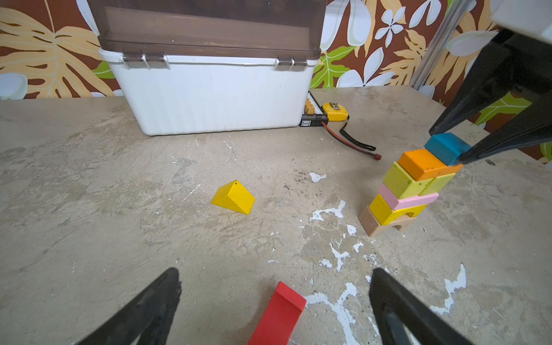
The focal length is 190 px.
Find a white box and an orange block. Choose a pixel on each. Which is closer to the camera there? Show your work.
White box: at (213, 94), depth ≈ 32.6 cm
Orange block: at (424, 167), depth ≈ 18.8 cm
Depths: 18.8 < 32.6
Answer: orange block
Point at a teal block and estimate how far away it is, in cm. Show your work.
Location: (445, 145)
Opposite edges: (439, 159), (455, 135)
Span in pixels = sqrt((455 - 439)^2 + (159 - 135)^2) = 29 px
Real span ≈ 2.9 cm
Distance = focal length * real span / span in pixels = 190 * 2.9 / 29 = 19.0 cm
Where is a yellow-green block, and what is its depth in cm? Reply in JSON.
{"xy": [233, 197], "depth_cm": 25.7}
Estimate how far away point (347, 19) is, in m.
0.53
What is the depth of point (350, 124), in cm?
47.0
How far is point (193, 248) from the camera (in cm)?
23.1
